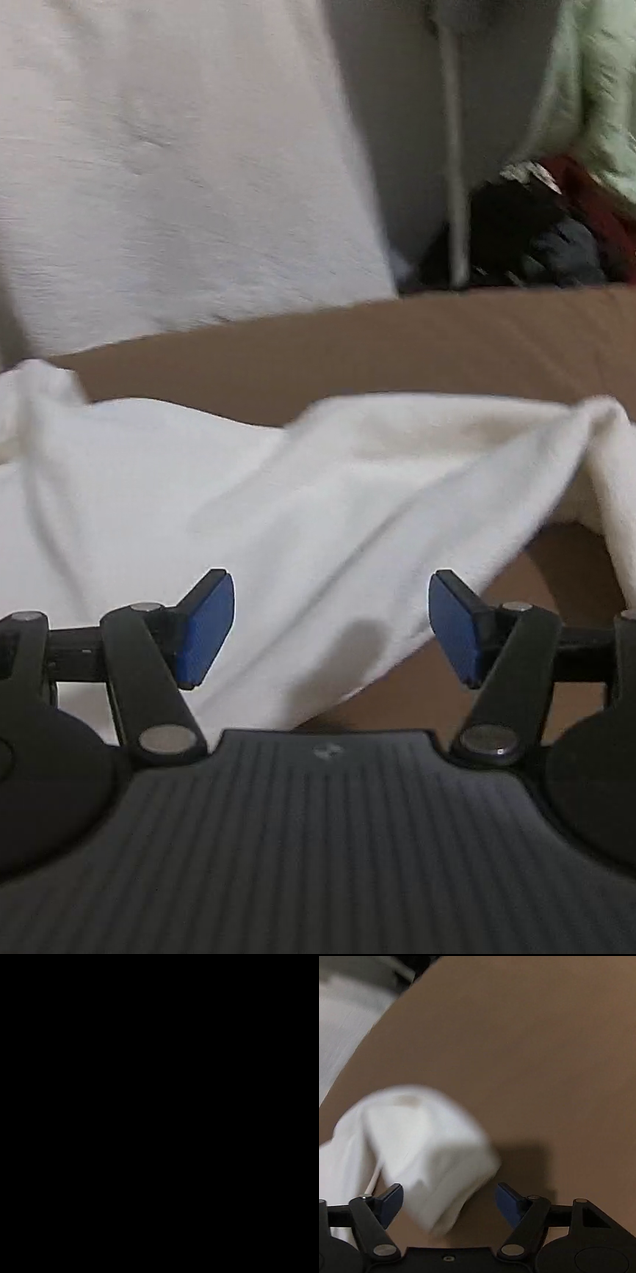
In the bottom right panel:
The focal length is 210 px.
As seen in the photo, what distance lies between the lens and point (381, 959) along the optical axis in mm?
502

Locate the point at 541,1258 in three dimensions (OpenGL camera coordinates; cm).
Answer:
(2.0, -3.9, -5.1)

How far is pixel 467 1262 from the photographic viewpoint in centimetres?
5.1

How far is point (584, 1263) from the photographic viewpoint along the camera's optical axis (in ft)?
0.154

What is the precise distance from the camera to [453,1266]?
48 mm

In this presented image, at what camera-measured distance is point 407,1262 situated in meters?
0.048

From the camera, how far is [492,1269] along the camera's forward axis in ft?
0.158

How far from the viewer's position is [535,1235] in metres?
0.066

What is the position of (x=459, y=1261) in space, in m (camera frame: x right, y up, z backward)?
(-0.004, -0.040, -0.051)

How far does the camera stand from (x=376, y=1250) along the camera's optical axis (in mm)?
50

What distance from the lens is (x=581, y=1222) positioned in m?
0.070
